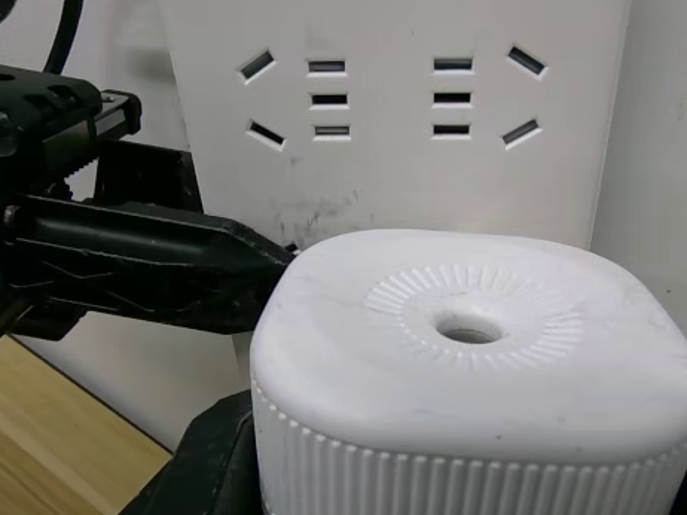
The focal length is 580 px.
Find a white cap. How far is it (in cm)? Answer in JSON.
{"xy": [479, 413], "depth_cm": 6.0}
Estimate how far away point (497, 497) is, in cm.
6.1
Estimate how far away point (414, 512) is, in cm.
6.2
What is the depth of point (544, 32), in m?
0.102
